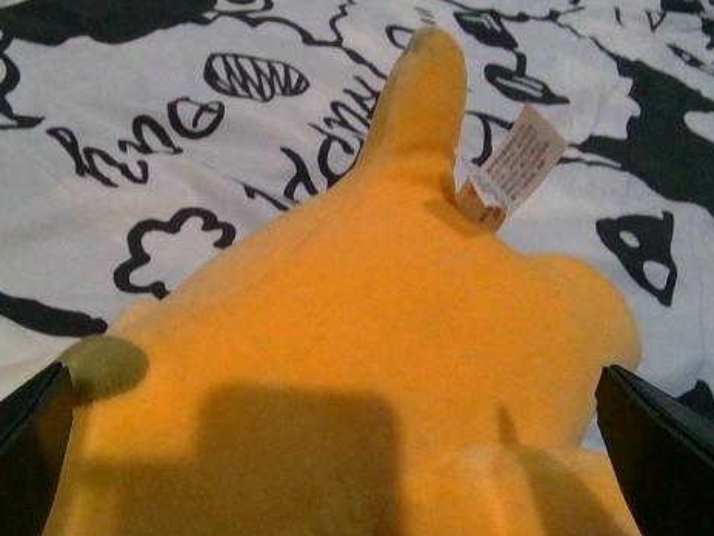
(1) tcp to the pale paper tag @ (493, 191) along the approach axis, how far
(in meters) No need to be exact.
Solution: 0.10
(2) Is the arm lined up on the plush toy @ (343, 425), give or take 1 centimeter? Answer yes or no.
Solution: No.
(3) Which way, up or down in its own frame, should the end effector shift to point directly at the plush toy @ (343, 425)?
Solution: down
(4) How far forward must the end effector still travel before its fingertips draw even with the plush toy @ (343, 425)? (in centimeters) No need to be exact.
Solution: 2
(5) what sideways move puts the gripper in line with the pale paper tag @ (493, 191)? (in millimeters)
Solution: right 60
